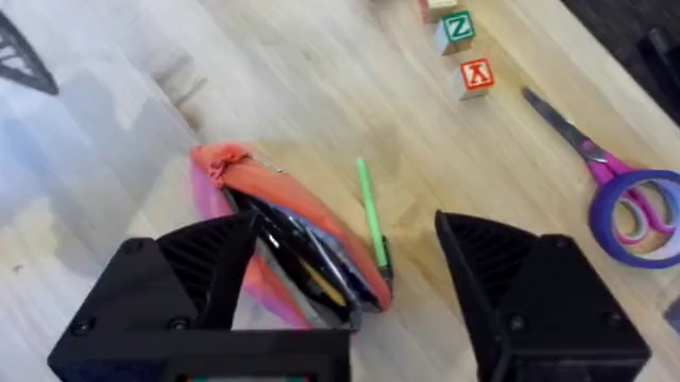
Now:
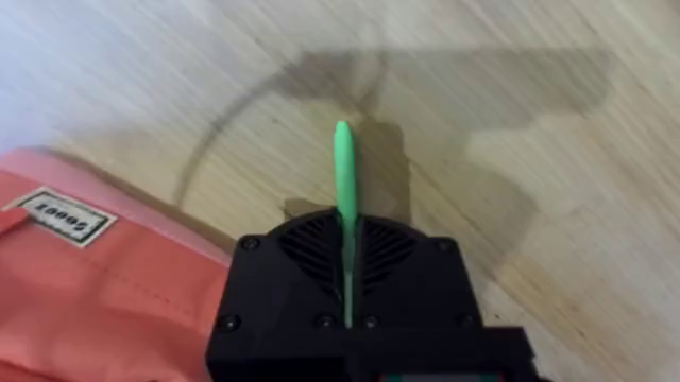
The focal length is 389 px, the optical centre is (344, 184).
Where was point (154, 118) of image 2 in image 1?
[303, 141]
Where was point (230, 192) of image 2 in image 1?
[331, 182]
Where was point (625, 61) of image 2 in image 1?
[526, 150]
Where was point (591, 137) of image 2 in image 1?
[512, 183]
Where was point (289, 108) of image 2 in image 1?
[368, 147]
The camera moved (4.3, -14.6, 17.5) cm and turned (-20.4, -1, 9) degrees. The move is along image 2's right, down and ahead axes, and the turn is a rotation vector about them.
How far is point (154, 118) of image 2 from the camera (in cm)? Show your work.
Match in image 1: (303, 141)
Lens distortion: small
Without the rotation = (303, 141) rotated by (20.4, 1, -9) degrees = (287, -3)
Shift in x = 287 − 154 = 133 px
Pixels from centre = 287 − 344 = -57 px
Depth = (focal length × move right − pixels from centre × move ahead) / shift = (389 × 4.3 − (-57) × 17.5) / 133 = (1672.7 − (-997.5)) / 133 = 2670.2 / 133 = 20.1 cm
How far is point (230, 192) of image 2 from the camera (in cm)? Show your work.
Match in image 1: (331, 182)
Lens distortion: small
Without the rotation = (331, 182) rotated by (20.4, 1, -9) degrees = (326, 39)
Shift in y = 39 − 192 = -153 px
Pixels from centre = 39 − 184 = -145 px
Depth = (focal length × move down − pixels from centre × move ahead) / shift = (389 × (-14.6) − (-145) × 17.5) / (-153) = (-5679.4 − (-2537.5)) / (-153) = -3141.9 / (-153) = 20.5 cm
